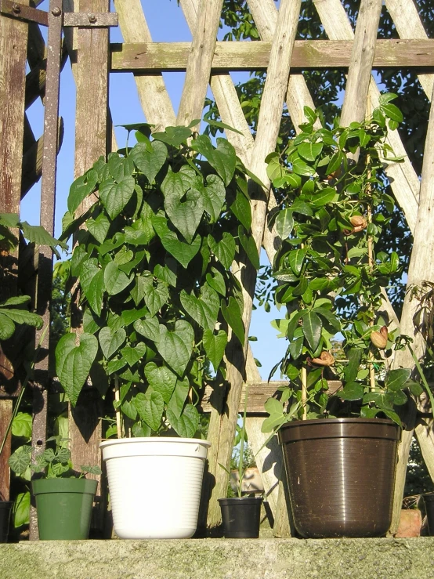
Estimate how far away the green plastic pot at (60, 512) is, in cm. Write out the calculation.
Opposite edges: (32, 491), (96, 491)
Physical size: about 20.9 cm
Apparent size = 96 - 32 = 64 px
Focal length: about 750 px
Distance from the camera = focal length * physical size / apparent size = 750 * 20.9 / 64 = 244.9 cm
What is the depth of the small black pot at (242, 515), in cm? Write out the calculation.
Opposite edges: (217, 500), (262, 500)
Physical size: about 14.6 cm
Apparent size = 262 - 217 = 45 px
Distance from the camera = focal length * physical size / apparent size = 750 * 14.6 / 45 = 243.3 cm
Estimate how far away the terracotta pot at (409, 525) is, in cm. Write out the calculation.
Opposite edges: (408, 509), (408, 537)
Physical size: about 10.7 cm
Apparent size = 537 - 509 = 28 px
Distance from the camera = focal length * physical size / apparent size = 750 * 10.7 / 28 = 286.6 cm
